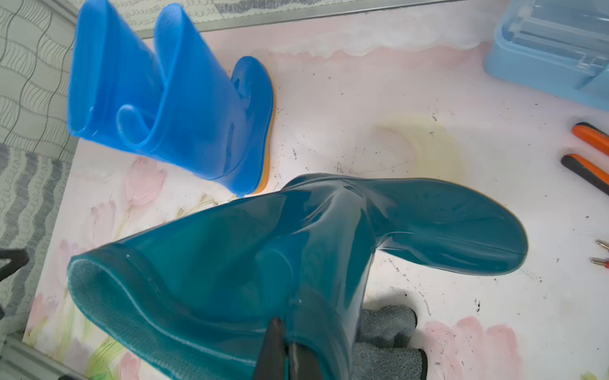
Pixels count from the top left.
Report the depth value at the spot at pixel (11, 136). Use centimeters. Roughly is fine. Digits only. 54
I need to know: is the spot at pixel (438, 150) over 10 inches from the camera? yes
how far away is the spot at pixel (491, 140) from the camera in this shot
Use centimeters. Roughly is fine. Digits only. 41
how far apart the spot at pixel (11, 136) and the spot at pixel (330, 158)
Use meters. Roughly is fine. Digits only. 0.70
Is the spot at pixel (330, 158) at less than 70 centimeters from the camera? yes
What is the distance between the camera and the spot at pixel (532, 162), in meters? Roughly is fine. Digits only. 0.40
